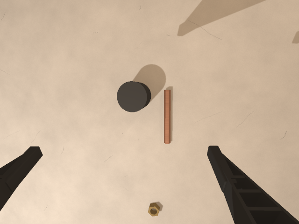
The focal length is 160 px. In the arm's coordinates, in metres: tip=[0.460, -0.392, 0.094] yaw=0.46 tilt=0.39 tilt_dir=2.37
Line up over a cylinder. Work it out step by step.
Cylinder: pixel (133, 96)
Spot straight below the gripper: (153, 115)
Error right in the picture: about -0.019 m
Error up in the picture: about 0.029 m
Picture right, in the arm's axes = (cos(yaw), sin(yaw)) = (cos(0.46), sin(0.46)) = (0.896, 0.444)
Picture up, in the arm's axes = (-sin(yaw), cos(yaw)) = (-0.444, 0.896)
Move = error right * picture right + error up * picture up = -0.019 * (0.896, 0.444) + 0.029 * (-0.444, 0.896) = (-0.030, 0.018) m
Target = tip + move = (0.460, -0.392) + (-0.030, 0.018) = (0.430, -0.374) m
Length of the move = sqrt((-0.030)^2 + 0.018^2) = 0.035 m
Lined up to begin with (within 0.02 m)? 0.035 >= 0.02, so no
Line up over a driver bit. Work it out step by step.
Driver bit: pixel (167, 116)
Spot straight below the gripper: (153, 115)
Error right in the picture: about 0.021 m
Error up in the picture: about 0.001 m
Picture right, in the arm's axes = (cos(yaw), sin(yaw)) = (cos(0.46), sin(0.46)) = (0.896, 0.444)
Picture up, in the arm's axes = (-sin(yaw), cos(yaw)) = (-0.444, 0.896)
Move = error right * picture right + error up * picture up = 0.021 * (0.896, 0.444) + 0.001 * (-0.444, 0.896) = (0.018, 0.010) m
Target = tip + move = (0.460, -0.392) + (0.018, 0.010) = (0.478, -0.382) m
Length of the move = sqrt(0.018^2 + 0.010^2) = 0.021 m
Lined up to begin with (within 0.02 m)? 0.021 >= 0.02, so no
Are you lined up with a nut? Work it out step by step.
Nut: pixel (153, 212)
Spot straight below the gripper: (153, 115)
Error right in the picture: about 0.000 m
Error up in the picture: about -0.154 m
Picture right, in the arm's axes = (cos(yaw), sin(yaw)) = (cos(0.46), sin(0.46)) = (0.896, 0.444)
Picture up, in the arm's axes = (-sin(yaw), cos(yaw)) = (-0.444, 0.896)
Move = error right * picture right + error up * picture up = 0.000 * (0.896, 0.444) + (-0.154) * (-0.444, 0.896) = (0.068, -0.138) m
Target = tip + move = (0.460, -0.392) + (0.068, -0.138) = (0.528, -0.530) m
Length of the move = sqrt(0.068^2 + (-0.138)^2) = 0.154 m
Lined up (within 0.02 m)? 0.154 >= 0.02, so no
